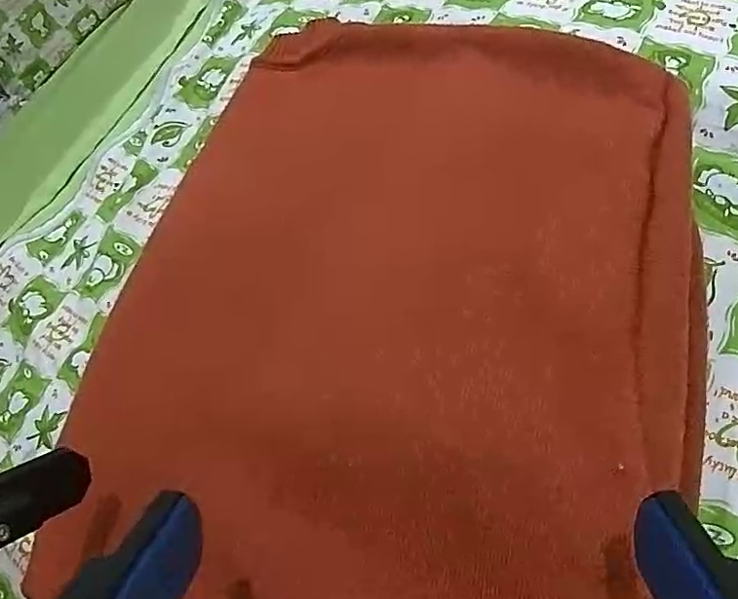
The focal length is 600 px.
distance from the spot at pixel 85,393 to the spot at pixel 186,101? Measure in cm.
22cm
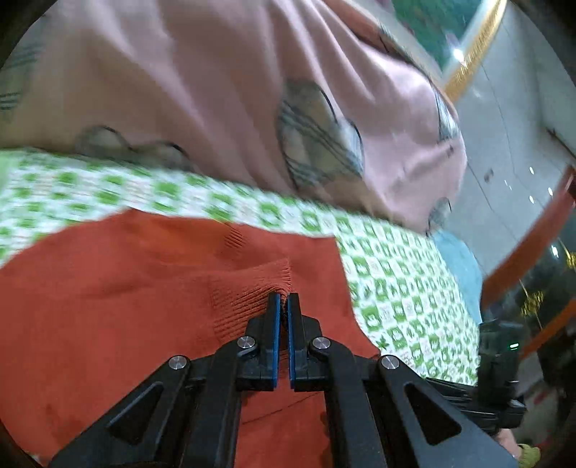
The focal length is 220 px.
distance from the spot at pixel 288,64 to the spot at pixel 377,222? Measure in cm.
42cm
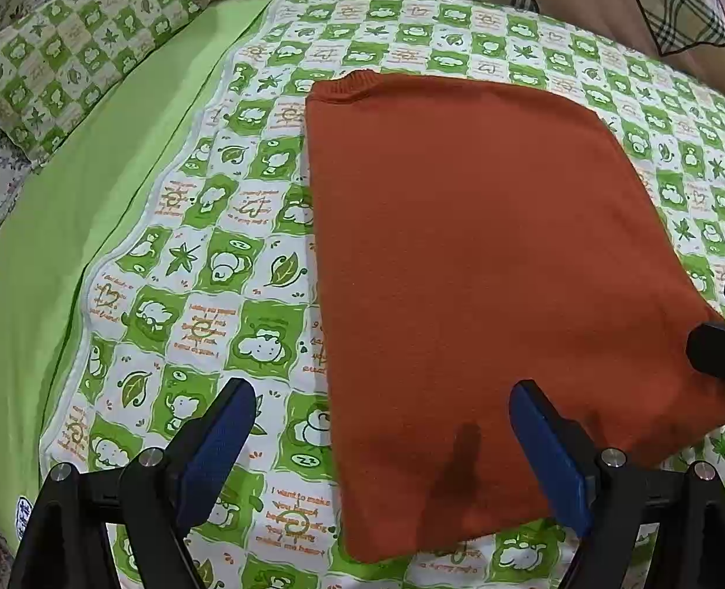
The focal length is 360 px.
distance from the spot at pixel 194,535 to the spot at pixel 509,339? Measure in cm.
20cm
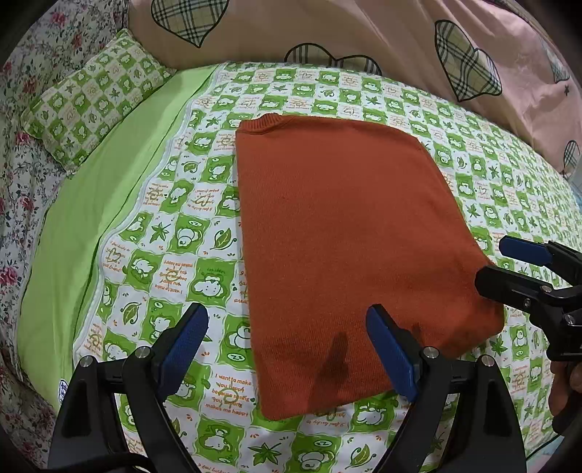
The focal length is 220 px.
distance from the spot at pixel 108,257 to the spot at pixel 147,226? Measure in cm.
6cm
